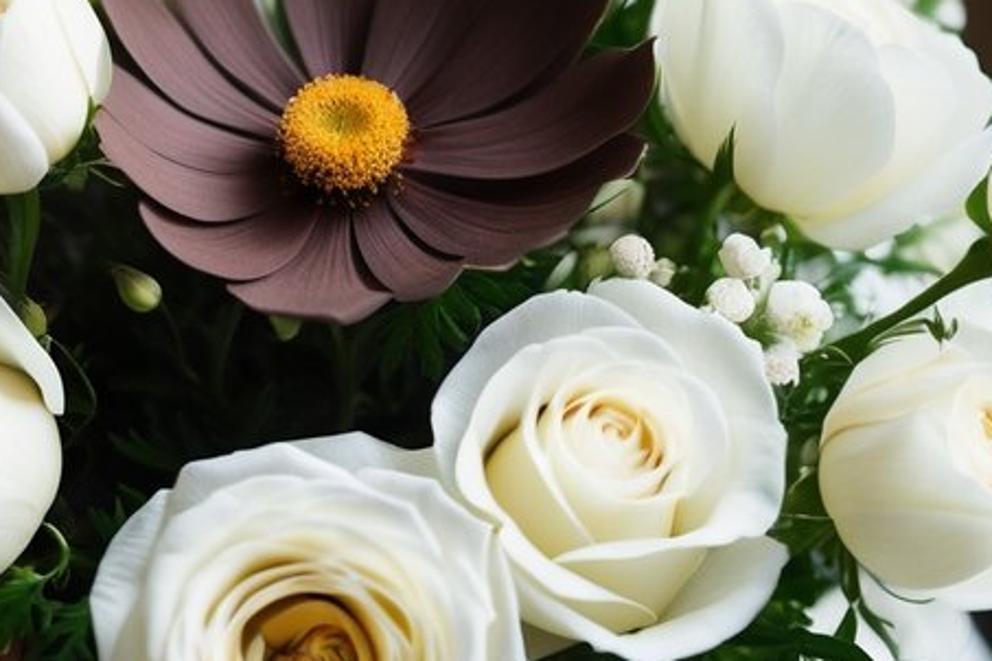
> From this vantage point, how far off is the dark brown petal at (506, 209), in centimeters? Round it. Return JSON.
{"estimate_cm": 59}
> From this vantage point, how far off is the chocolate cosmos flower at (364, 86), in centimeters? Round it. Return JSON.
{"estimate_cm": 60}
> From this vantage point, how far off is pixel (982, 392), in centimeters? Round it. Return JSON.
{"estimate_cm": 56}
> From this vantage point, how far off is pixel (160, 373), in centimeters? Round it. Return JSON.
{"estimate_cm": 66}
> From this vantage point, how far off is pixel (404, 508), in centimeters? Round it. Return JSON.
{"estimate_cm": 54}
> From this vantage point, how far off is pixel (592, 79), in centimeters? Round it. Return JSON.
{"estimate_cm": 60}
